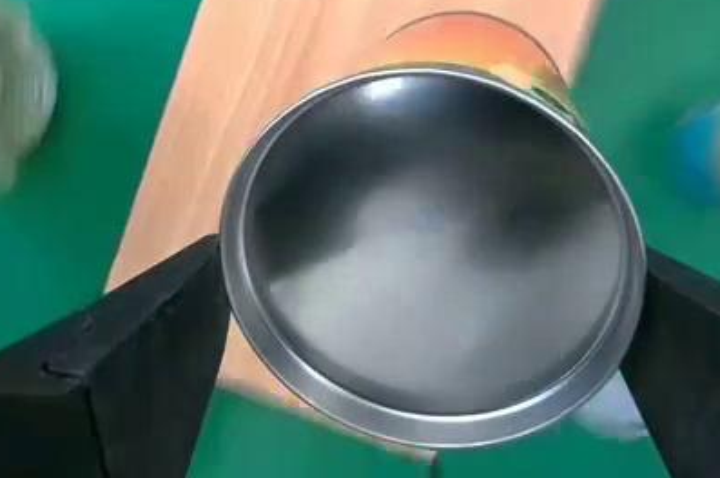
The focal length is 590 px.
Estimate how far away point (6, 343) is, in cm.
37.3
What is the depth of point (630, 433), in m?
0.285
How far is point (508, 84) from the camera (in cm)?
8.2
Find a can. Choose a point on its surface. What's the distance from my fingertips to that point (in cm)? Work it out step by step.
Where the fingertips would meet: at (416, 261), depth ≈ 11.0 cm
Can: at (434, 254), depth ≈ 9.5 cm
Ahead = object depth − fingertip depth = 9.5 − 11.0 = -1.5 cm
Right of the fingertips ≈ 0.1 cm
Down from the fingertips ≈ -0.4 cm
Straight-line distance = √(ahead² + right² + down²) = √((-1.5)² + 0.1² + (-0.4)²) = 1.6 cm
